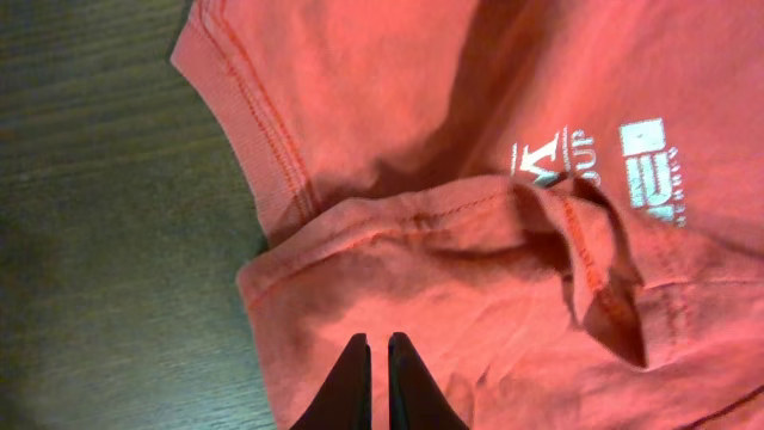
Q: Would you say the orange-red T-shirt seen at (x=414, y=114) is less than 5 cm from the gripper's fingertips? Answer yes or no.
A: no
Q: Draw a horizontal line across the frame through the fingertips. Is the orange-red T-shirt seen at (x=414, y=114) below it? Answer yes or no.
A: no
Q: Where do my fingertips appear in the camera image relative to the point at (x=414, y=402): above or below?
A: above
